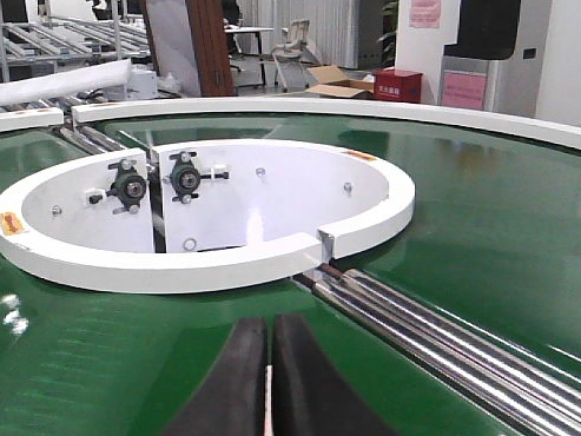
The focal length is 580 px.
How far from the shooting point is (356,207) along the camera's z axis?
41.74 inches

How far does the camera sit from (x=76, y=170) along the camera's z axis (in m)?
1.006

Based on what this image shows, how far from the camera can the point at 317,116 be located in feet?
5.466

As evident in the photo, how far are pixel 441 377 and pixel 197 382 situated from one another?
0.217 meters

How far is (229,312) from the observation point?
627 mm

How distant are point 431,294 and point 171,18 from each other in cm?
178.3

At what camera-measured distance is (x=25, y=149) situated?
1294 mm

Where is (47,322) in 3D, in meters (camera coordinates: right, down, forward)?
(-0.253, 0.109, 0.604)

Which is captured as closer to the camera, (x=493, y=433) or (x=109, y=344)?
(x=493, y=433)

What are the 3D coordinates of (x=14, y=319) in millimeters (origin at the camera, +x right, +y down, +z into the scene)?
(-290, 108, 608)

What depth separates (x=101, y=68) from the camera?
6.424 feet

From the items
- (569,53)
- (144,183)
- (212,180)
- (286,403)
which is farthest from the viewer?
(569,53)

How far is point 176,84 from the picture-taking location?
7.348 ft

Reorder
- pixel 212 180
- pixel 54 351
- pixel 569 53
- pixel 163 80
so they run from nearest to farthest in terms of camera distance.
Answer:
pixel 54 351, pixel 212 180, pixel 163 80, pixel 569 53

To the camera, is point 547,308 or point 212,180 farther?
point 212,180

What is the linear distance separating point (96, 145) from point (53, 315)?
77.2 centimetres

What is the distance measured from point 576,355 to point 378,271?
237 mm

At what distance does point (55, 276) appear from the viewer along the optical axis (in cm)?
67.2

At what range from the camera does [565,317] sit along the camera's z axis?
0.631m

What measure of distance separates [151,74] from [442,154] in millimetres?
1210

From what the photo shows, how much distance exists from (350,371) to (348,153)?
621 millimetres

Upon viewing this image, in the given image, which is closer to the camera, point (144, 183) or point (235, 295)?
point (235, 295)

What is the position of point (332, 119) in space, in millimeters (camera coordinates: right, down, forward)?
(117, -271, 1608)
